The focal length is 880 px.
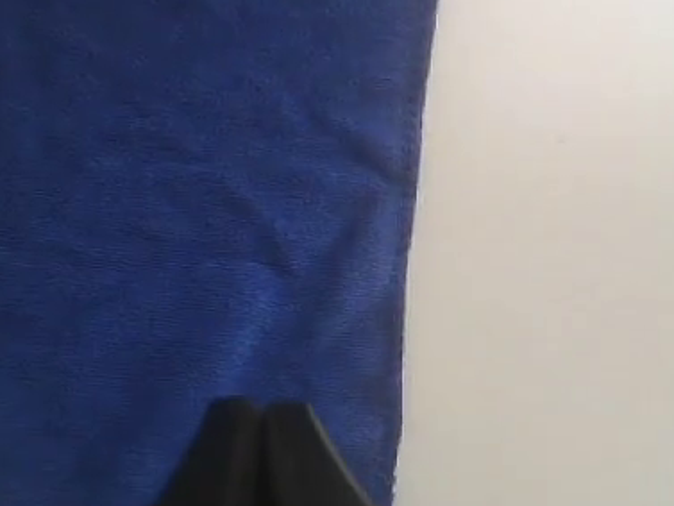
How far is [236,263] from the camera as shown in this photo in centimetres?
26.3

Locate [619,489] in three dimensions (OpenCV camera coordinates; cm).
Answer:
(8.6, 7.3, 28.5)

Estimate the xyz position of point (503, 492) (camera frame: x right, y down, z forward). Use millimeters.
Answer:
(50, 72, 275)

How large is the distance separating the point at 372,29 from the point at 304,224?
0.068 m

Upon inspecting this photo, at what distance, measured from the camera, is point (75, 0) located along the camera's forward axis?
26.0cm

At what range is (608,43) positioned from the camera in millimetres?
307

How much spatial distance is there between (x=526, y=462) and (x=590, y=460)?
2.1 centimetres

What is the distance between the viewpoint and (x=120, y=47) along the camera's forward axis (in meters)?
0.262

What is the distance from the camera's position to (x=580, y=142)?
29.9 centimetres

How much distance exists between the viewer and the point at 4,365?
0.241 m

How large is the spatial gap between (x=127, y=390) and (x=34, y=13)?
116 millimetres

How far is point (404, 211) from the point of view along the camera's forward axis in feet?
0.915

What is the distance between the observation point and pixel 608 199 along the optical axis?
299 mm

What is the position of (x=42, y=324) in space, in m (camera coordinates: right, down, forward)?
(-0.084, 0.020, 0.246)

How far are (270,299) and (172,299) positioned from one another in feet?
0.097

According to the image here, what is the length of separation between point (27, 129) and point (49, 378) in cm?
7.3

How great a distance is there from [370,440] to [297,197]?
0.076 m

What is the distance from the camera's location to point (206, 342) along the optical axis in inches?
10.10
